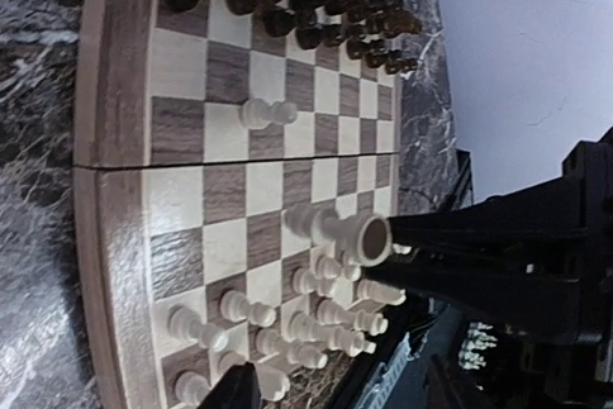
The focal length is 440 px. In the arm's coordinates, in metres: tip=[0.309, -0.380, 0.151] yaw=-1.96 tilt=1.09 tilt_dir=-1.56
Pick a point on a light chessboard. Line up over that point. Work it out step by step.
Light chessboard: at (183, 191)
Where the gripper would land: (85, 280)
Gap right in the picture ≈ 0.048 m
Gap up in the picture ≈ 0.031 m
Picture right, in the arm's axes = (cos(yaw), sin(yaw)) = (cos(-1.96), sin(-1.96)) = (-0.379, -0.925)
Picture up, in the arm's axes = (-sin(yaw), cos(yaw)) = (0.925, -0.379)
Move = gap right * picture right + gap up * picture up = 0.048 * (-0.379, -0.925) + 0.031 * (0.925, -0.379) = (0.010, -0.056) m
Goal = tip + move = (0.309, -0.380) + (0.010, -0.056) = (0.319, -0.436) m
Length of the move = sqrt(0.010^2 + (-0.056)^2) = 0.057 m
Lined up to begin with (within 0.02 m)? 0.057 >= 0.02, so no
